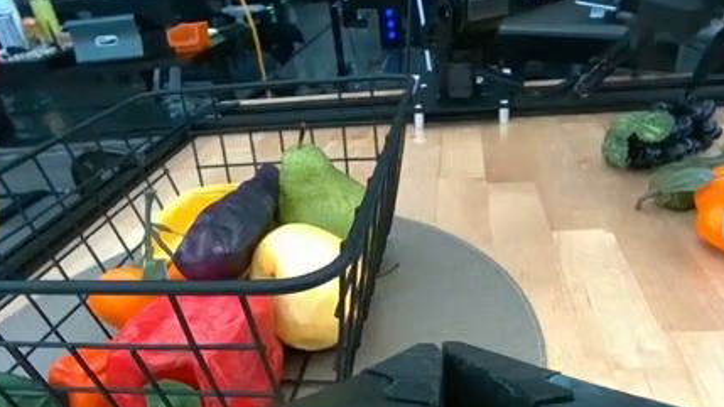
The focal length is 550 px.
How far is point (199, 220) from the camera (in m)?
0.317
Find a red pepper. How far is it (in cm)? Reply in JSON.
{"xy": [215, 318], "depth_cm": 26.1}
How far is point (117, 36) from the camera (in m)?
1.953
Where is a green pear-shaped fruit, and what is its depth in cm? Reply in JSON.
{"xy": [321, 200], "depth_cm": 36.8}
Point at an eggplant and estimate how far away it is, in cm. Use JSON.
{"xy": [230, 227], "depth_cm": 31.3}
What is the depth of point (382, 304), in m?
0.377
